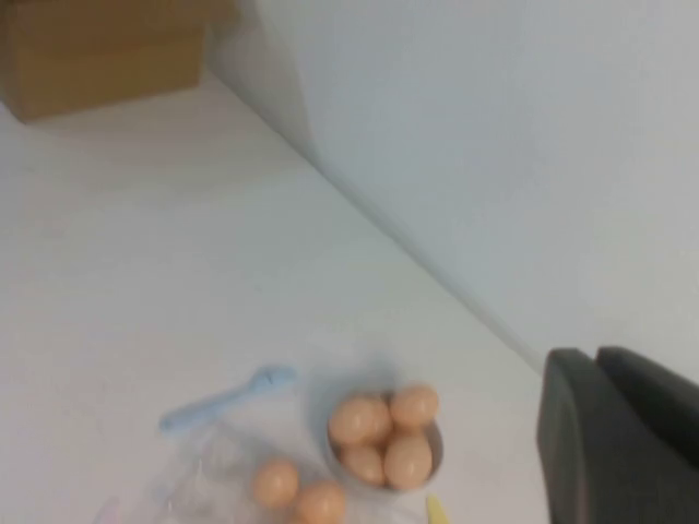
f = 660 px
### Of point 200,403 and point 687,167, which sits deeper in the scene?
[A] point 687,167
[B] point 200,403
[B] point 200,403

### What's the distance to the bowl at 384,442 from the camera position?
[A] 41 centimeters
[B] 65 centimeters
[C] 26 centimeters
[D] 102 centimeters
[B] 65 centimeters

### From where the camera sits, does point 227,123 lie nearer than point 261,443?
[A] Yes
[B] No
[B] No

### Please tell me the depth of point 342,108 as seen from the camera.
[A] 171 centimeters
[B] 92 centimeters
[B] 92 centimeters

